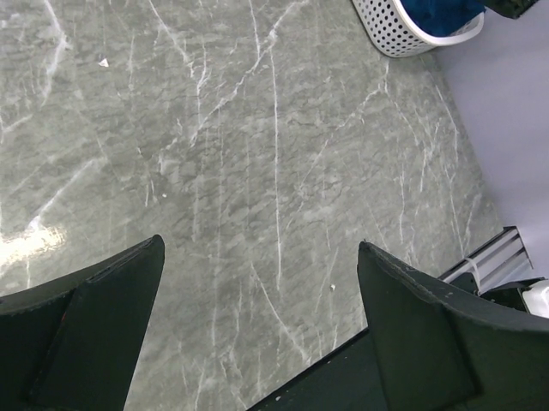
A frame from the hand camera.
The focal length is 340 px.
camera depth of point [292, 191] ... 0.444 meters
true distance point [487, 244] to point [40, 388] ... 0.713 meters
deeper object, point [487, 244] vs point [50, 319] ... point [487, 244]
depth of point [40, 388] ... 0.073 meters
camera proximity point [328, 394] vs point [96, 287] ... point [96, 287]
